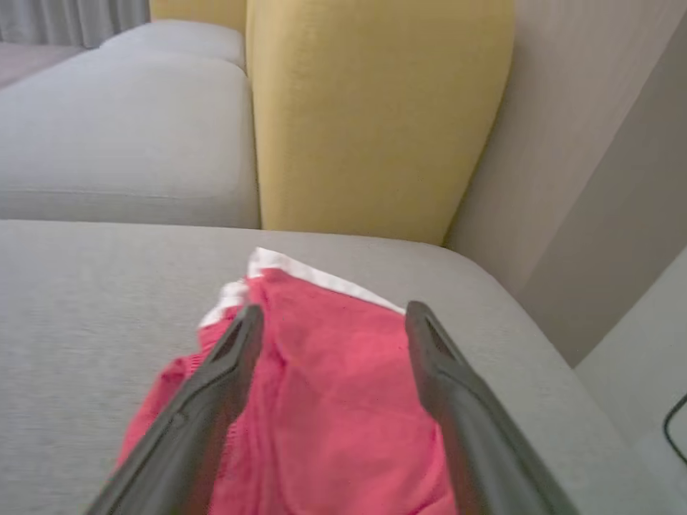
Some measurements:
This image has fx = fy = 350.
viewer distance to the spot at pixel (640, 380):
54.2 centimetres
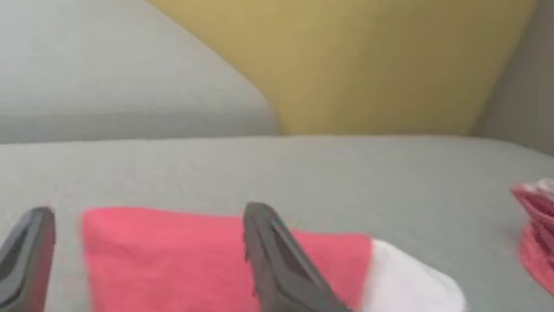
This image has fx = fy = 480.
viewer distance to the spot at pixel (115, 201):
33.5 centimetres
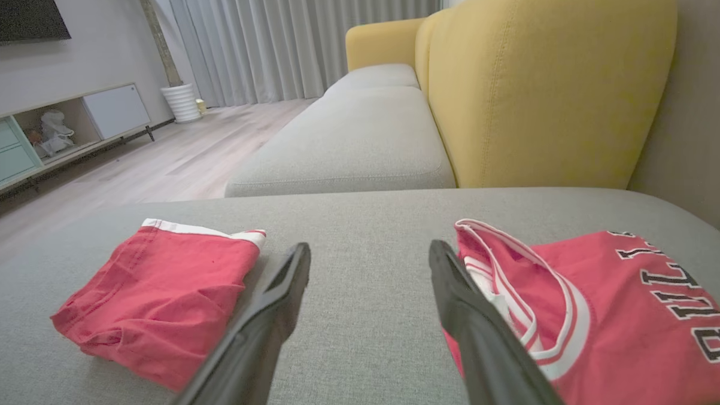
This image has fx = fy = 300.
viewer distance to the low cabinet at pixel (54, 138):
204.4 centimetres
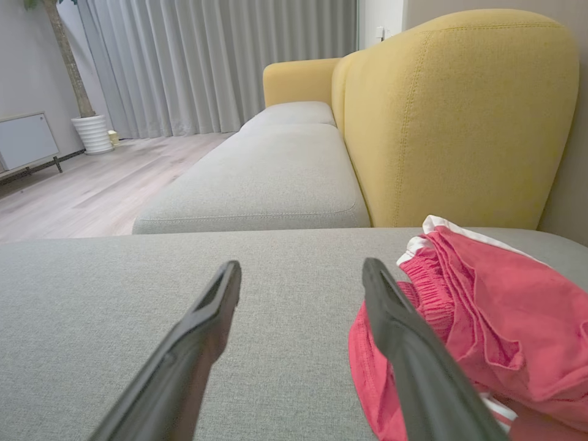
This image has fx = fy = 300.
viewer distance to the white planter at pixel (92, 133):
316.7 centimetres
